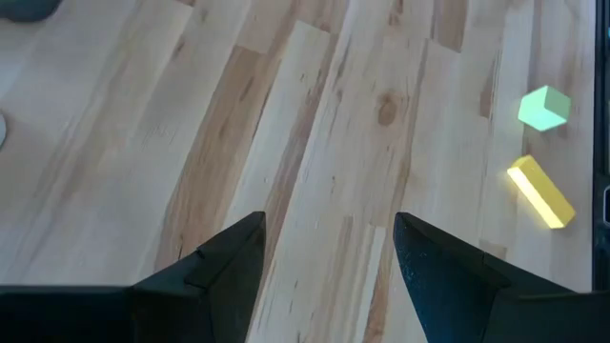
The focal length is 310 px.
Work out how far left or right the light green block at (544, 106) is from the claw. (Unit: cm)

23.0 cm to the right

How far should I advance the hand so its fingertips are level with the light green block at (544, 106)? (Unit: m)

roughly 0.218 m

